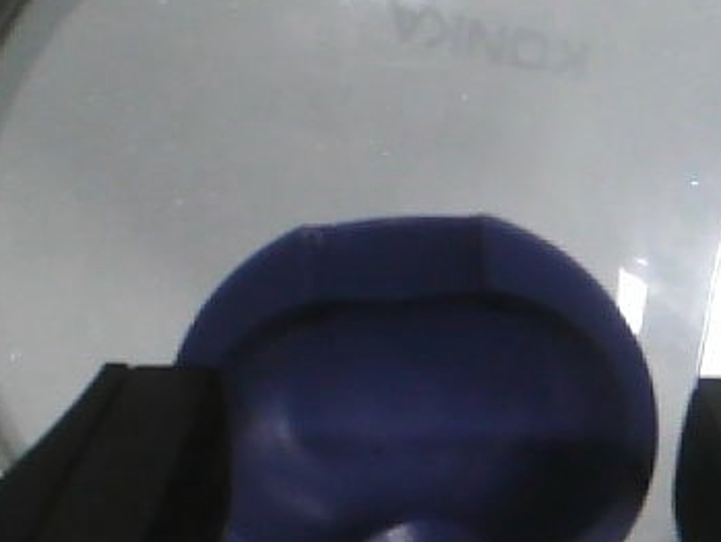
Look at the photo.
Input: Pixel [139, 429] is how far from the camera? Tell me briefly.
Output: Pixel [139, 429] sits 100 mm from the camera.
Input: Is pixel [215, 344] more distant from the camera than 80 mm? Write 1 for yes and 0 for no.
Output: 1
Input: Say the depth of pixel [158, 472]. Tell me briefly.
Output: The distance between the lens and pixel [158, 472] is 94 mm.
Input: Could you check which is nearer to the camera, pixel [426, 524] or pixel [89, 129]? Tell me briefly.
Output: Comparing how far pixel [426, 524] and pixel [89, 129] are from the camera, the nearer is pixel [426, 524].
